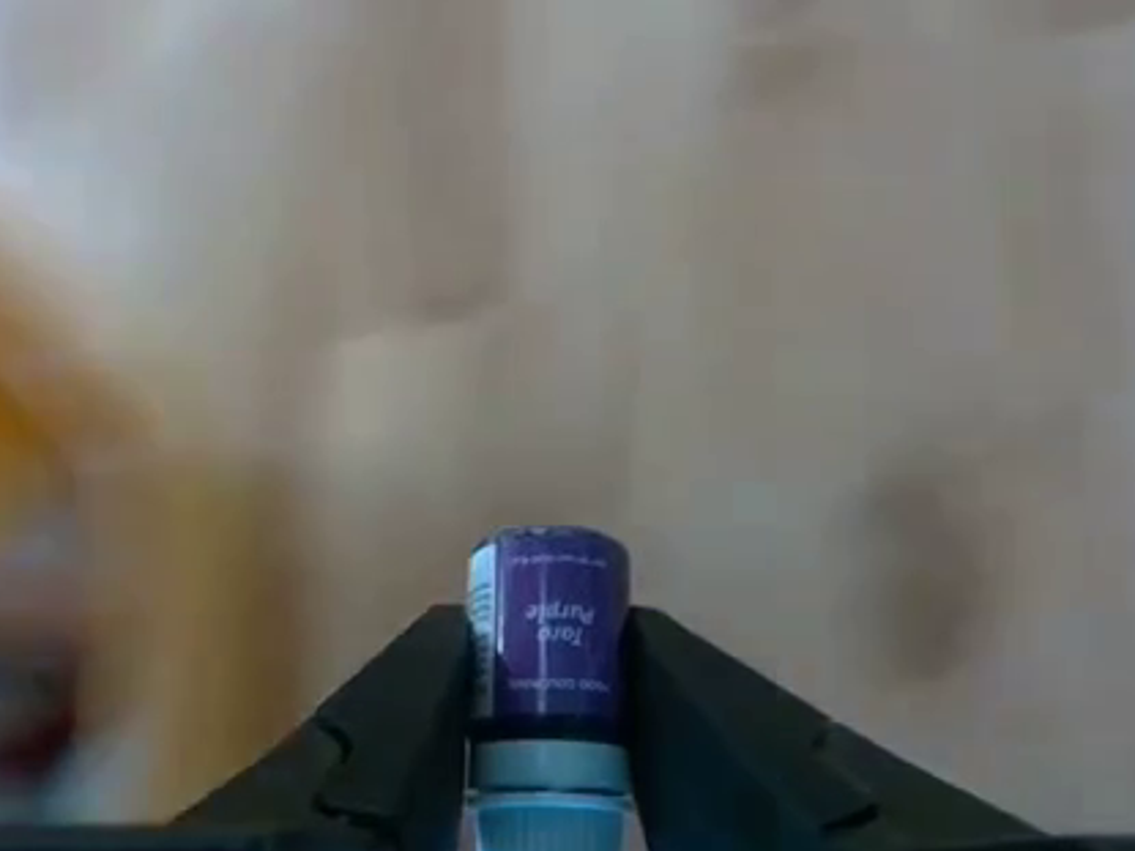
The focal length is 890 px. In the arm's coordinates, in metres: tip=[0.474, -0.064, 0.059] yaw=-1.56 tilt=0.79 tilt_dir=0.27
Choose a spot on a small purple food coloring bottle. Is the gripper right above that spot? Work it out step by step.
Small purple food coloring bottle: pixel (548, 617)
Going straight down, the gripper lands at: (557, 654)
Offset right in the picture ≈ 0.002 m
Offset up in the picture ≈ 0.000 m
Picture right, in the arm's axes = (cos(yaw), sin(yaw)) = (cos(-1.56), sin(-1.56)) = (0.011, -1.000)
Picture up, in the arm's axes = (-sin(yaw), cos(yaw)) = (1.000, 0.011)
Move = offset right × picture right + offset up × picture up = 0.002 × (0.011, -1.000) + 0.000 × (1.000, 0.011) = (0.000, -0.002) m
Goal = tip + move = (0.474, -0.064) + (0.000, -0.002) = (0.474, -0.066) m
Length of the move = √(0.000² + (-0.002)²) = 0.002 m
Lined up (within 0.02 m)? 0.002 < 0.02, so yes
